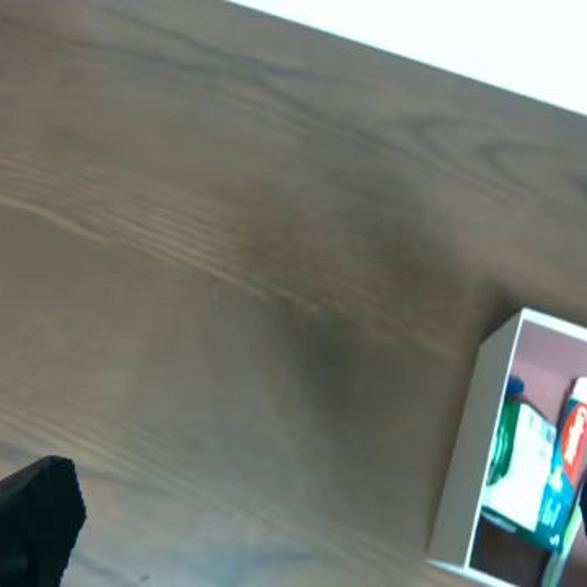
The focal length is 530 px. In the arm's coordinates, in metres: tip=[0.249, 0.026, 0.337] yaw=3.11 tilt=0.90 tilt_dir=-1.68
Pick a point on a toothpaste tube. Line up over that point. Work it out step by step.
Toothpaste tube: at (573, 431)
Where the gripper would land: (268, 526)
Error right in the picture: about 0.249 m
Error up in the picture: about 0.074 m
Picture right, in the arm's axes = (cos(yaw), sin(yaw)) = (cos(3.11), sin(3.11)) = (-1.000, 0.032)
Picture up, in the arm's axes = (-sin(yaw), cos(yaw)) = (-0.032, -1.000)
Move = error right * picture right + error up * picture up = 0.249 * (-1.000, 0.032) + 0.074 * (-0.032, -1.000) = (-0.251, -0.066) m
Target = tip + move = (0.249, 0.026) + (-0.251, -0.066) = (-0.002, -0.040) m
Length of the move = sqrt((-0.251)^2 + (-0.066)^2) = 0.260 m
Lined up before moving (within 0.02 m)? 0.260 >= 0.02, so no
